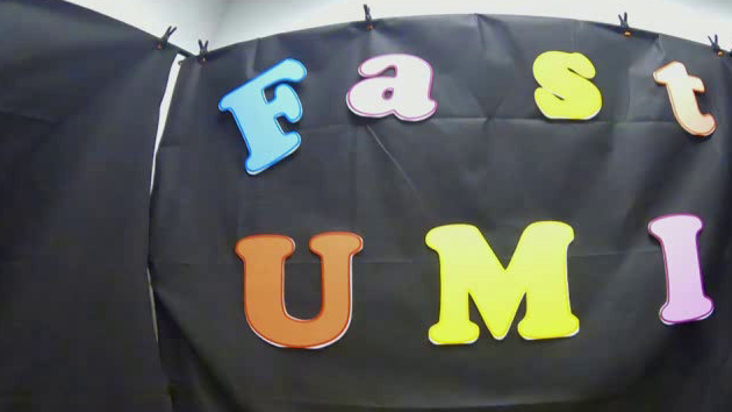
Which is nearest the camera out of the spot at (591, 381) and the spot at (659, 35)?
spot at (591, 381)

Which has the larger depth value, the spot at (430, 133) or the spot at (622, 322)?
spot at (430, 133)

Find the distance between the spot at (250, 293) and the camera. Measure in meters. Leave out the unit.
0.796

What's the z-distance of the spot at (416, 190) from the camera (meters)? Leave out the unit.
0.798

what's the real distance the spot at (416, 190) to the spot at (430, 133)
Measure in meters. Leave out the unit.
0.158

